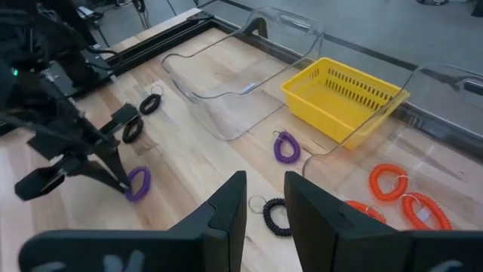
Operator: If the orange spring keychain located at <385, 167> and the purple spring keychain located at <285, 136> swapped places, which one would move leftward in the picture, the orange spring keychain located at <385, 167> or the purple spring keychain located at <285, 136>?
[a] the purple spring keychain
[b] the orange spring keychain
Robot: b
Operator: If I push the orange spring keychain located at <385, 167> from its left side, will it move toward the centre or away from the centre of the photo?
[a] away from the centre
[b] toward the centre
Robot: a
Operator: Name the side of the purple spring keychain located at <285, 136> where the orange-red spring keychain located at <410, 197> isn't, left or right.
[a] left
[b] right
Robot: a
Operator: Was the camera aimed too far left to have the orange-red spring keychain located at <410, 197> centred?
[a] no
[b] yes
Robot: b
